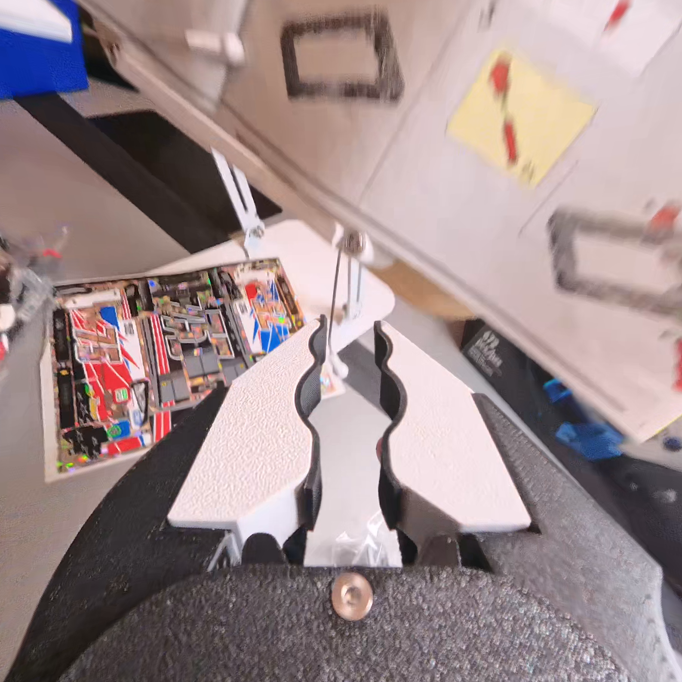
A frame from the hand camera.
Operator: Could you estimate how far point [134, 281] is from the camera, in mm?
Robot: 312 mm
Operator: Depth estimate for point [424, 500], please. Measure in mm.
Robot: 65 mm
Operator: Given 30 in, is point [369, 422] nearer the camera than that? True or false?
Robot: true
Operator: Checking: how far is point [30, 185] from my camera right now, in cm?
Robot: 35.8 cm
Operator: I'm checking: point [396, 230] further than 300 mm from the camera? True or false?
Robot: false
